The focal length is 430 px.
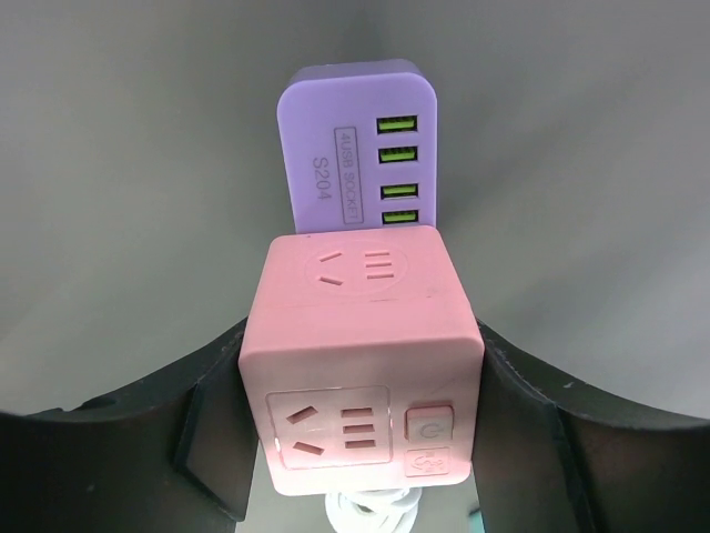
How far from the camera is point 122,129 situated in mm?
177

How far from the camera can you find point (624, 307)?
0.904ft

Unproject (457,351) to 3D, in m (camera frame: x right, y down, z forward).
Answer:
(0.023, 0.020, 0.104)

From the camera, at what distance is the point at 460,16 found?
0.182 meters

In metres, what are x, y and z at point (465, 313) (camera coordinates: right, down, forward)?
(0.027, 0.012, 0.110)

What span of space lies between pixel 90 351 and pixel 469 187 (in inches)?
8.31

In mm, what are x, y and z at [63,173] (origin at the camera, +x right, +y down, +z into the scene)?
(-125, -39, 181)

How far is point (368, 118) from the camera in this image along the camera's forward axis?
12.8 centimetres

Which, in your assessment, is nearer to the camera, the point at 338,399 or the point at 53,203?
the point at 338,399

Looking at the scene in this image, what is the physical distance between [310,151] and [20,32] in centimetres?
12.3

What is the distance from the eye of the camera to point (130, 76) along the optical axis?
169 millimetres

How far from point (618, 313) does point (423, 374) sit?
0.747 ft

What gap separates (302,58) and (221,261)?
100 millimetres

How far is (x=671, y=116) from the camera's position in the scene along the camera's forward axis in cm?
22.1

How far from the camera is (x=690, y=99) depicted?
0.218 meters

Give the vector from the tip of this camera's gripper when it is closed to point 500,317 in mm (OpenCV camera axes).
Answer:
(83, 11, 111)

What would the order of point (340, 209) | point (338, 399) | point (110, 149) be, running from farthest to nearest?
point (110, 149) > point (340, 209) > point (338, 399)

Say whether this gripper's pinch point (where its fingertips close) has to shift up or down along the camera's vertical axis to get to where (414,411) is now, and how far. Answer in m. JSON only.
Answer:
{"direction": "down", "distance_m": 0.018}

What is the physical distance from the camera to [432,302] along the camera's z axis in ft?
0.370

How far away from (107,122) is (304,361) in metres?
0.141

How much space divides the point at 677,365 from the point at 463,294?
290mm

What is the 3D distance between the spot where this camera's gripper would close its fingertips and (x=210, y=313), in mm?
108

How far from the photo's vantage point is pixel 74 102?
0.170 metres

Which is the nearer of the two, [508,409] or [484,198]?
[508,409]

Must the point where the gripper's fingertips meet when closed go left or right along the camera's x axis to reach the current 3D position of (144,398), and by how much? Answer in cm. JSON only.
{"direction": "left", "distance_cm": 4.0}

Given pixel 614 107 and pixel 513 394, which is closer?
pixel 513 394

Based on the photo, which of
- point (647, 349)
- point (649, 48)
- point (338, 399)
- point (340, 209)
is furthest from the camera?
point (647, 349)
